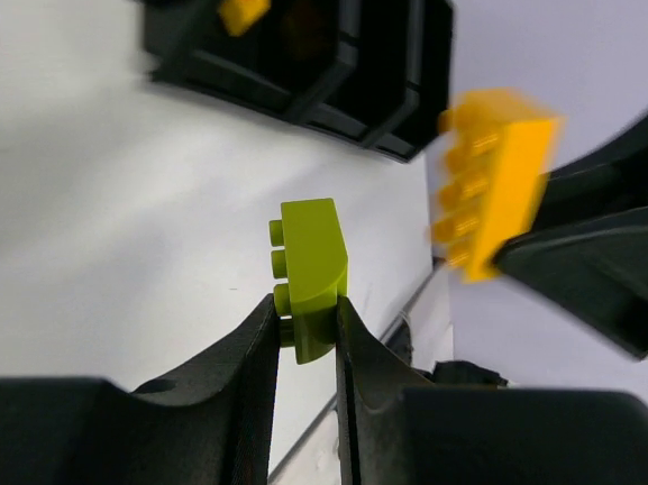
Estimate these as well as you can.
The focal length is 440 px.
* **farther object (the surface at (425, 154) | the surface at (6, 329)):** The surface at (425, 154)
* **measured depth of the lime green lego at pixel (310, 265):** 13.8 cm
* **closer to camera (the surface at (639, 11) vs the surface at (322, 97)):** The surface at (322, 97)
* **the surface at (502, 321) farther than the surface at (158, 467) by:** 73.3 cm
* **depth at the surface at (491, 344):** 79.5 cm
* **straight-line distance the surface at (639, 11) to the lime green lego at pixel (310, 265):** 59.1 cm
